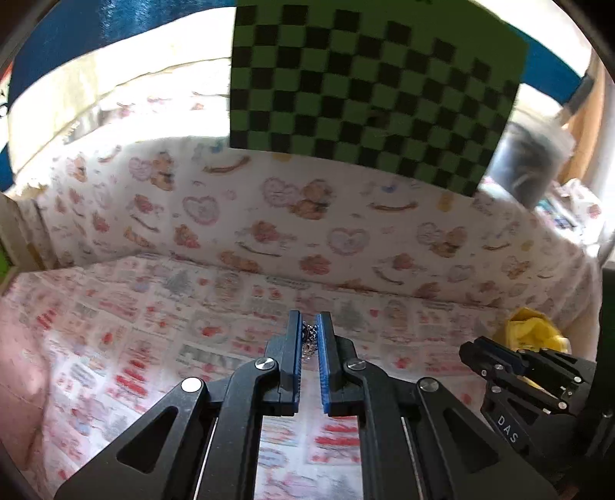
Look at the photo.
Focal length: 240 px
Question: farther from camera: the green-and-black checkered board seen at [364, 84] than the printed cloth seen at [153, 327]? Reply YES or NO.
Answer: NO.

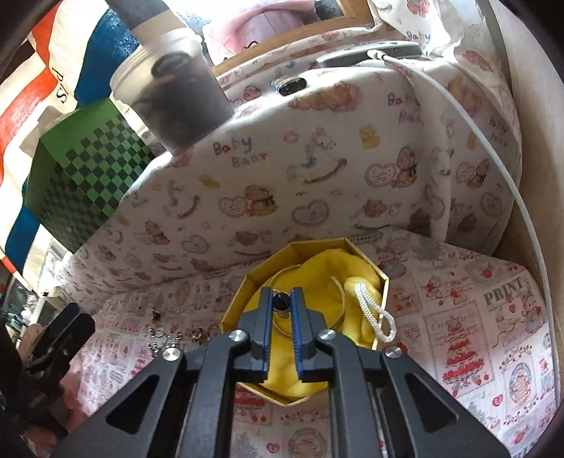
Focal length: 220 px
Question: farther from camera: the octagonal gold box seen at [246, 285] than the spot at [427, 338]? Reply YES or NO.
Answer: YES.

